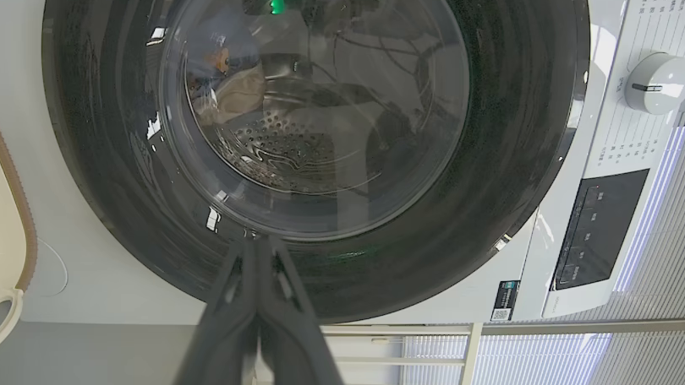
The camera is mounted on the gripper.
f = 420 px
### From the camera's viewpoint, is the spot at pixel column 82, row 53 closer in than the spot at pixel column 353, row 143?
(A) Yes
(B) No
A

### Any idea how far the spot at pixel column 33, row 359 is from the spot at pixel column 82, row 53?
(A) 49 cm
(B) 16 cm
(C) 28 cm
A

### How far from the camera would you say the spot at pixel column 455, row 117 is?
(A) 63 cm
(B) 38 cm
B

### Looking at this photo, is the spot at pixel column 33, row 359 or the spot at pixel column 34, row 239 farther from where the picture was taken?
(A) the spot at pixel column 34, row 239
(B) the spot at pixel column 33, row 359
B

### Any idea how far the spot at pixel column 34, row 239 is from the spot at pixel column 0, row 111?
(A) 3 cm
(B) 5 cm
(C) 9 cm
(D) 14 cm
D

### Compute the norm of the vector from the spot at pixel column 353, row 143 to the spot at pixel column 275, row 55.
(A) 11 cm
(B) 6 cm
A

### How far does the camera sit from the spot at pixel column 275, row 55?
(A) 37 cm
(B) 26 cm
A

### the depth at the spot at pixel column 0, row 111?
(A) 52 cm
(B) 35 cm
B

